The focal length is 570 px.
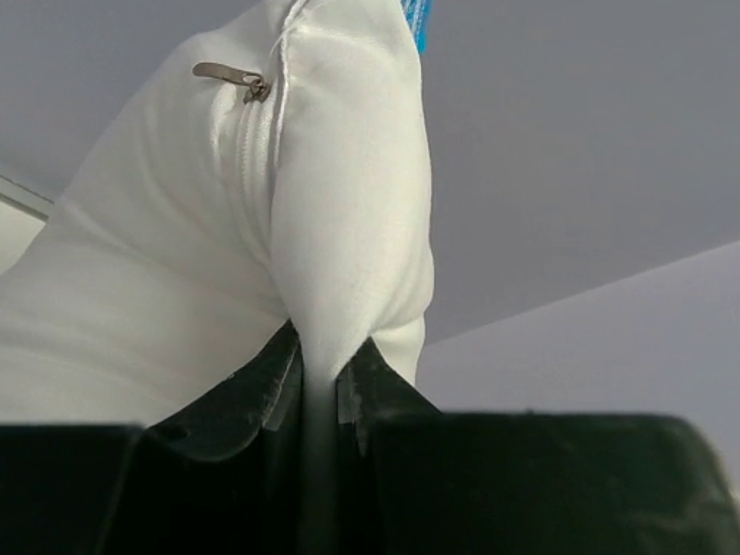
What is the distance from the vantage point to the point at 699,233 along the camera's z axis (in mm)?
875

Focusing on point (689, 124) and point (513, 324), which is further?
point (513, 324)

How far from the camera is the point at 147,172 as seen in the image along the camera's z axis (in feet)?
0.477

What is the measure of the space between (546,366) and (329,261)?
962mm

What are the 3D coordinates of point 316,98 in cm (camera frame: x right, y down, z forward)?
(-1.2, -4.0, 12.4)

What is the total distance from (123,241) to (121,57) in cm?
41.8

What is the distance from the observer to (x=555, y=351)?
1.001 meters

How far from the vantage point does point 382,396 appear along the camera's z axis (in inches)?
3.47

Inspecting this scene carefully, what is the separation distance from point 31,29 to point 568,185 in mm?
620

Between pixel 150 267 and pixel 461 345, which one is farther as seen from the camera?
pixel 461 345

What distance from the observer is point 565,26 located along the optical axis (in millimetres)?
514

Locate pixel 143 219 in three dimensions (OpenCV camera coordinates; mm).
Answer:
(-62, -16, 149)

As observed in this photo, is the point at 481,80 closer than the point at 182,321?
No

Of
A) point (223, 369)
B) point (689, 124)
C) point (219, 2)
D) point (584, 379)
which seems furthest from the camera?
point (584, 379)

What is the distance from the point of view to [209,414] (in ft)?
0.265

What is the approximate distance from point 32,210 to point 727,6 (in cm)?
75.6

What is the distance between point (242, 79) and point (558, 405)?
94.6 centimetres

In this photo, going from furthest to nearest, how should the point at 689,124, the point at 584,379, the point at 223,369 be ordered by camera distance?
the point at 584,379, the point at 689,124, the point at 223,369

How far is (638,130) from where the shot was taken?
65.0cm

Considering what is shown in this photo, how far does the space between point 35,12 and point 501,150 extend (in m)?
0.489

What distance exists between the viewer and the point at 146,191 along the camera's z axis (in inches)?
5.78

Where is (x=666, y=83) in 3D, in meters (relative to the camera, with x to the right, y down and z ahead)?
(0.311, -0.205, 0.591)

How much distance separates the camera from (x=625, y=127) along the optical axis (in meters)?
0.642
